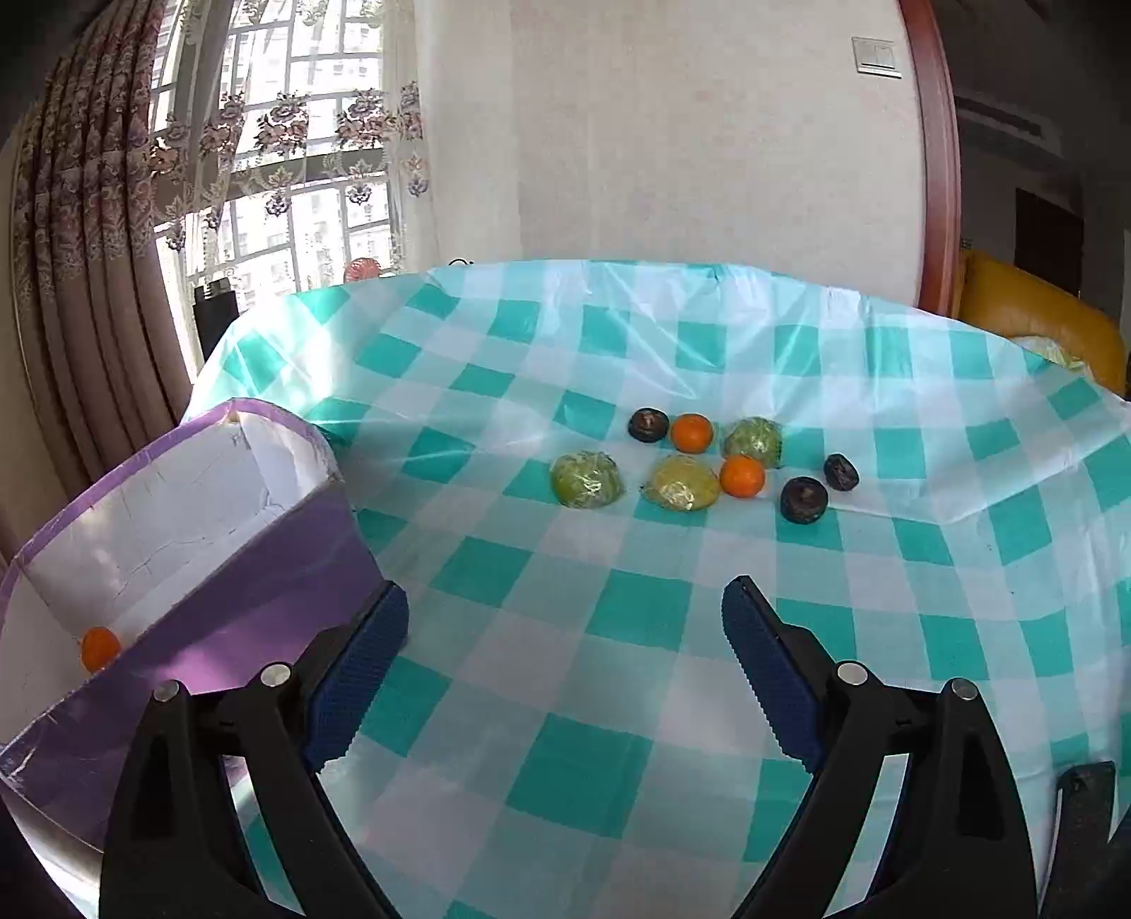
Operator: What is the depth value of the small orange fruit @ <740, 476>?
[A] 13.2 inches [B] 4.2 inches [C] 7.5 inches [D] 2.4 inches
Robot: [A] 13.2 inches
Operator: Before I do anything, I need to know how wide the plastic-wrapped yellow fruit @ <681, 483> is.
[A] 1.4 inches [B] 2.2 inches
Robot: [B] 2.2 inches
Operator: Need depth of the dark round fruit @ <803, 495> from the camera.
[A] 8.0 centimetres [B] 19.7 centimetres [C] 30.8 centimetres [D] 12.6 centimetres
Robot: [C] 30.8 centimetres
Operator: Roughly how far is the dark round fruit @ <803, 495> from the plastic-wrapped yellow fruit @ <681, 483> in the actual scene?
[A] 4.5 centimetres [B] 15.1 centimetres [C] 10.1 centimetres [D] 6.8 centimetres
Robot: [C] 10.1 centimetres
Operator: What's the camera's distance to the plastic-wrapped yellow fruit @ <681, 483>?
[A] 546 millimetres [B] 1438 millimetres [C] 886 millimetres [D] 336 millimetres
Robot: [D] 336 millimetres
